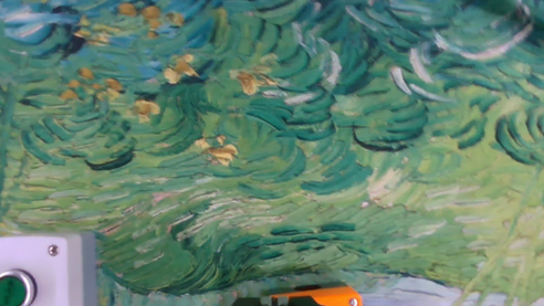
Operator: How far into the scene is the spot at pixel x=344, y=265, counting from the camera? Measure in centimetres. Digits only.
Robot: 44.2
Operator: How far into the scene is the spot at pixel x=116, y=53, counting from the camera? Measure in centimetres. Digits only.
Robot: 45.0
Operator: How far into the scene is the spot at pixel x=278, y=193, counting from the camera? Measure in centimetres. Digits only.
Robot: 44.6
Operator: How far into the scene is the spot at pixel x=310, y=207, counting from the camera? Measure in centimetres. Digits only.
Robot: 44.6
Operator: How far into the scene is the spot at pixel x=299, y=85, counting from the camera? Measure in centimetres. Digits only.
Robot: 45.6
